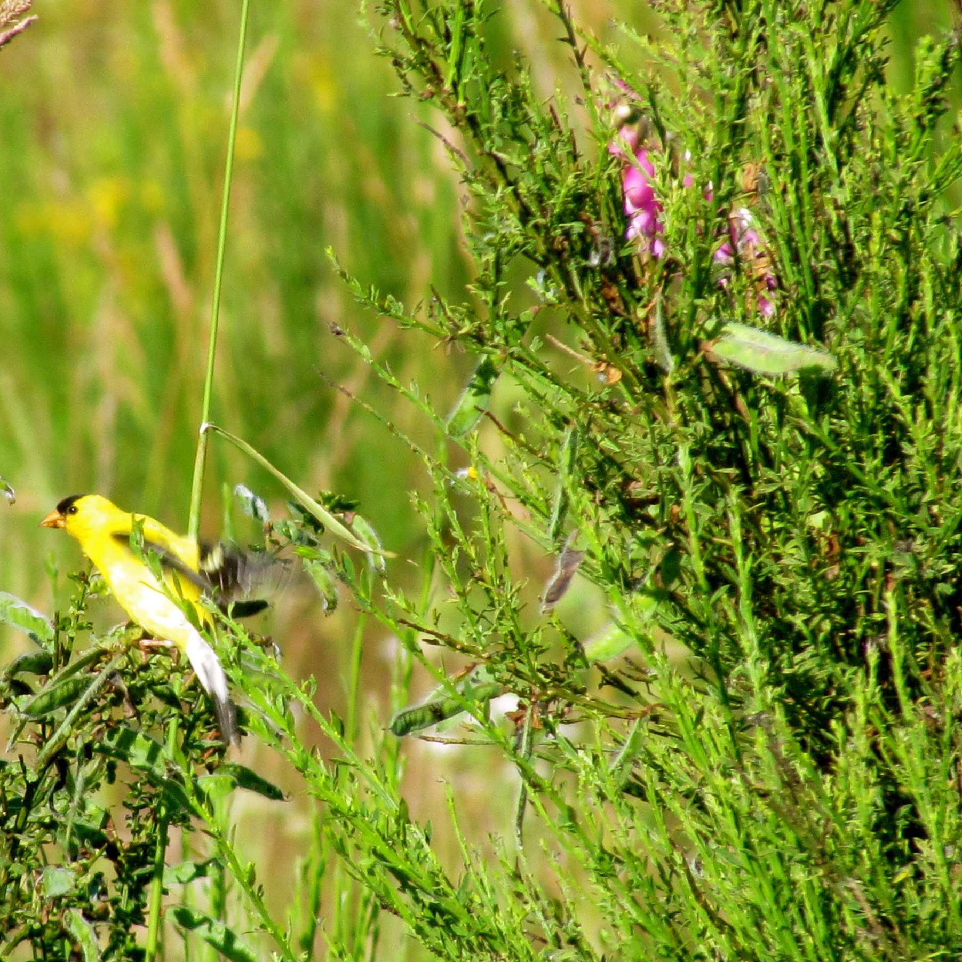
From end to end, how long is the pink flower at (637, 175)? 6.7 centimetres.
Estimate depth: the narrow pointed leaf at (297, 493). 86.3 centimetres.
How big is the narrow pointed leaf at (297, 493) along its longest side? 8.2 centimetres.
